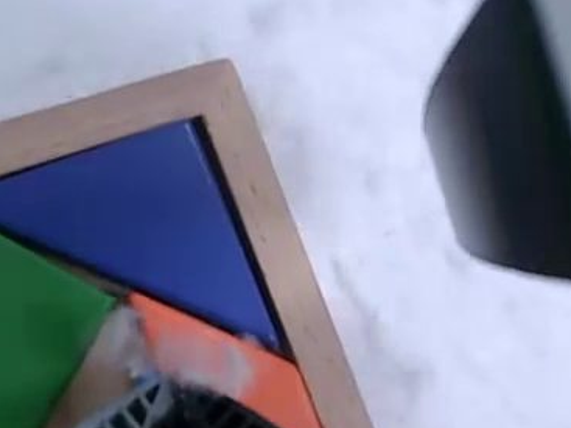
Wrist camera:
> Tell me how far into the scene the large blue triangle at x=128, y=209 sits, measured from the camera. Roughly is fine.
It's about 12 centimeters away.
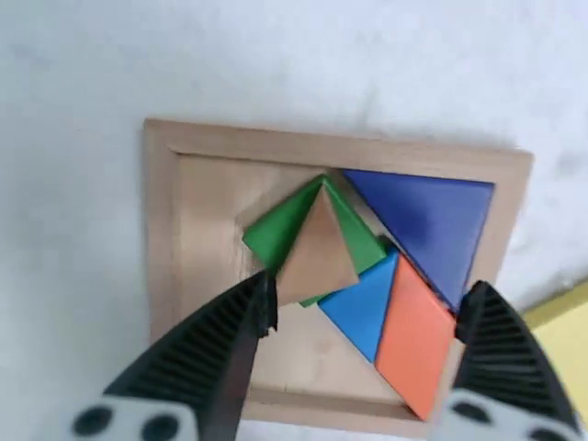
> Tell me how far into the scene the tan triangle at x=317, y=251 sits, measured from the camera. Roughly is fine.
It's about 14 centimeters away.
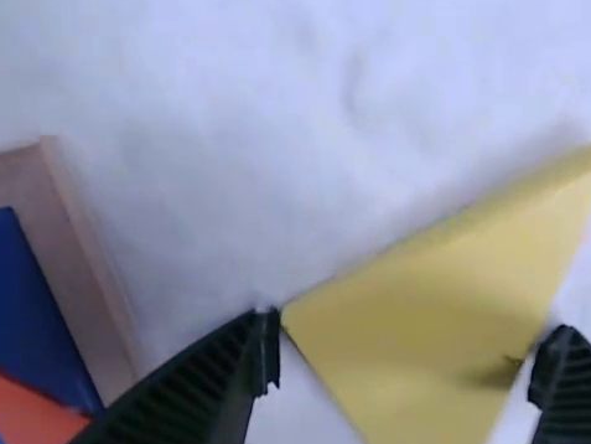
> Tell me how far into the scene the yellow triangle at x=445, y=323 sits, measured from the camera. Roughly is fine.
It's about 11 centimeters away.
